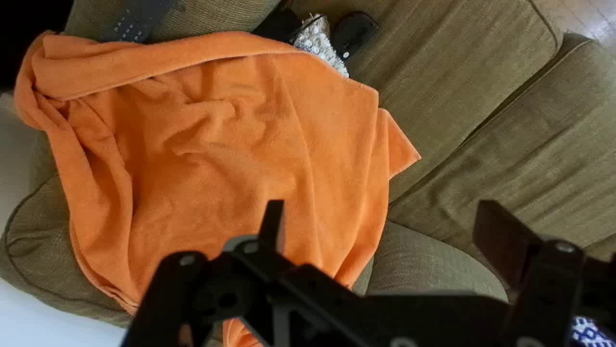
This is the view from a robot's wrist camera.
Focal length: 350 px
1. In terms of distance to the camera, which is greater: the surface at (x=255, y=25) or the surface at (x=105, y=212)?
the surface at (x=255, y=25)
2. Determine whether the surface at (x=328, y=138) or the surface at (x=80, y=236) is closer to the camera.
the surface at (x=80, y=236)
3. Distance, the surface at (x=80, y=236) to the surface at (x=381, y=23)?
686 mm
